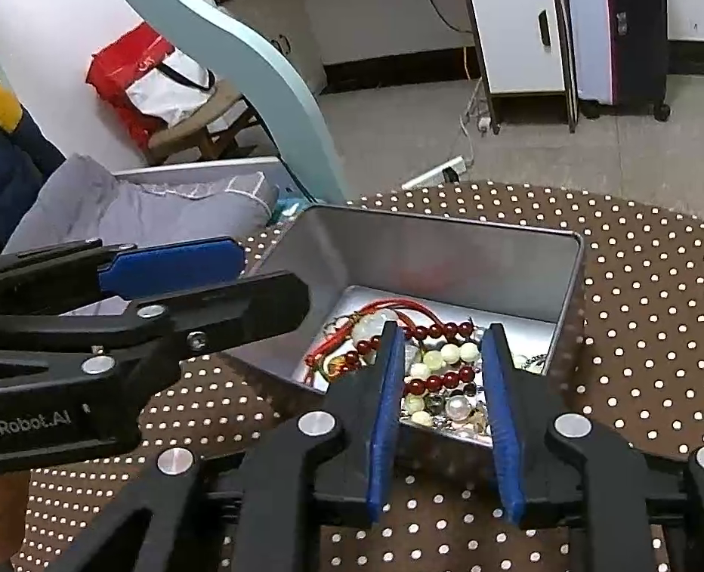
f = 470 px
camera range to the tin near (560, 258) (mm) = 178
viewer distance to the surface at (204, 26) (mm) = 639
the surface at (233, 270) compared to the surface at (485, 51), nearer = surface at (233, 270)
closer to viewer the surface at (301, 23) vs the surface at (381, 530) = surface at (381, 530)
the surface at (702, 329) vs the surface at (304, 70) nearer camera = surface at (702, 329)
